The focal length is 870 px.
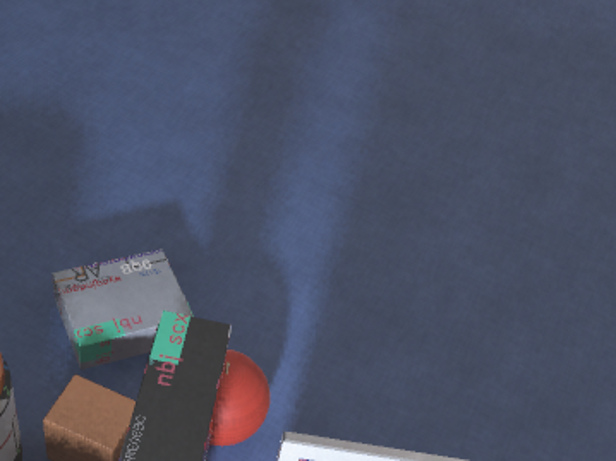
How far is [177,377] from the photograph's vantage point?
0.437 metres

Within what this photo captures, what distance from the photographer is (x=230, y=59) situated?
3.008 feet

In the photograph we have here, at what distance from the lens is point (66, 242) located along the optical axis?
712mm

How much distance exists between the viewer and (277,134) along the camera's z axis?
0.851 meters

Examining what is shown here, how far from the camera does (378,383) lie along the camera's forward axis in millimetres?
673

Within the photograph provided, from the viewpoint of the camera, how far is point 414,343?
0.707 m

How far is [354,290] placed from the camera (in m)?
0.734
